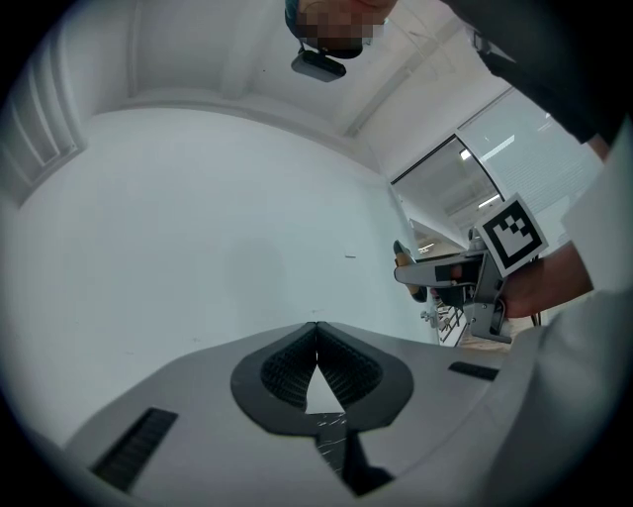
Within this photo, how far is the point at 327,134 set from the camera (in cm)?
147.3

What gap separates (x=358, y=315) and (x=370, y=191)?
107.6cm

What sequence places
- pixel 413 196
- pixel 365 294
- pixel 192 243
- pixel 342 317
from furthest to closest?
pixel 413 196, pixel 365 294, pixel 342 317, pixel 192 243

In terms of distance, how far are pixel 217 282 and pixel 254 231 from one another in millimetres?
269

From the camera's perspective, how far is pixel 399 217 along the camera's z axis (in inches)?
57.41

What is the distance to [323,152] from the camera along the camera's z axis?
3.635ft

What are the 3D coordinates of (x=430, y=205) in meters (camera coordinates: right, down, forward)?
(2.117, -0.871, 2.373)

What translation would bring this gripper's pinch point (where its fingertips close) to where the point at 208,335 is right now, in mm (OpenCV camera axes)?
(-400, 244, 310)

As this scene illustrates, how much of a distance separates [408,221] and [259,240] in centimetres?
151.8

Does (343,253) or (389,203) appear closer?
(343,253)

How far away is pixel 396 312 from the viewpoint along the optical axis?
98.9 cm

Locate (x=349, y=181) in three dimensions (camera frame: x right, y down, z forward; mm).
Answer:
(257, -579, 1158)

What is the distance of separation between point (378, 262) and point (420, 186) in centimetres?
199.3

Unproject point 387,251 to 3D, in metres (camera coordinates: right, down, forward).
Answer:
(0.550, -0.004, 1.136)

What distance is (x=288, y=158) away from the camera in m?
0.88

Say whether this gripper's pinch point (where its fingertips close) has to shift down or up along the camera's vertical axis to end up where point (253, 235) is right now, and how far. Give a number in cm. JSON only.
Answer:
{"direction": "up", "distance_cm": 12.6}

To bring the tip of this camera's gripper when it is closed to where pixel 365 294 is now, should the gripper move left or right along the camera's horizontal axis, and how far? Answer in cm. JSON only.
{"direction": "right", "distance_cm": 27.9}

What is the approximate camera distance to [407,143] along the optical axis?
1.32 metres

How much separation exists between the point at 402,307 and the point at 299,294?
0.87 meters

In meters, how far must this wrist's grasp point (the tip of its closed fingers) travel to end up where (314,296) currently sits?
0.60

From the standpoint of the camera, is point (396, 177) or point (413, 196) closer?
point (396, 177)

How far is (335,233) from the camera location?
0.89m

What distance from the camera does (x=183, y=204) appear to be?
490 mm

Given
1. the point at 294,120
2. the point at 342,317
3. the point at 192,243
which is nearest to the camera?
the point at 192,243

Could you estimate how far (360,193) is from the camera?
1.18m

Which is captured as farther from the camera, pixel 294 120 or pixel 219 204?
pixel 294 120

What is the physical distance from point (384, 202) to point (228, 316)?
1517 millimetres
